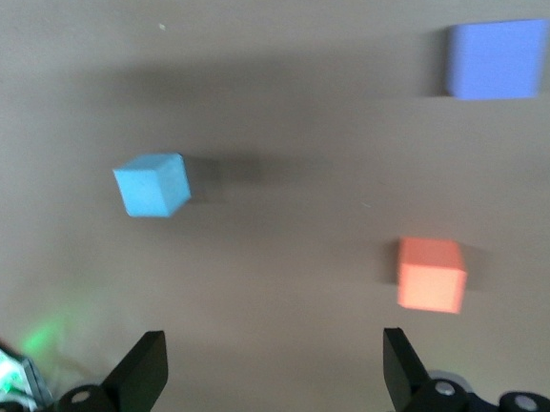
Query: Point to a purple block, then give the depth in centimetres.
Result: (x=497, y=59), 30 centimetres
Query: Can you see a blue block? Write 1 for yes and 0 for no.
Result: 1
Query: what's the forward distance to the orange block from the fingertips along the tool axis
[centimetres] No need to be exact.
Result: 24
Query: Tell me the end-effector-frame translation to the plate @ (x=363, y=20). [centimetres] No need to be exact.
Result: plate not visible
